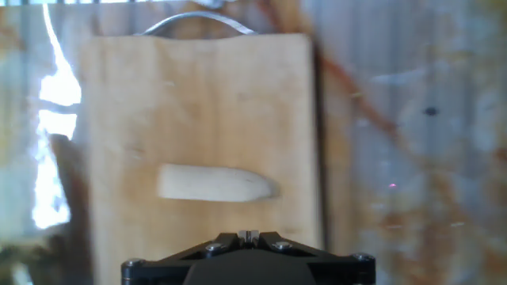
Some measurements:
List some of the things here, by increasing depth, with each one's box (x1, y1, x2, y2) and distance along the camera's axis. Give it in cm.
1. white radish piece: [158, 164, 276, 202], 35.8 cm
2. wooden cutting board: [80, 34, 322, 284], 36.9 cm

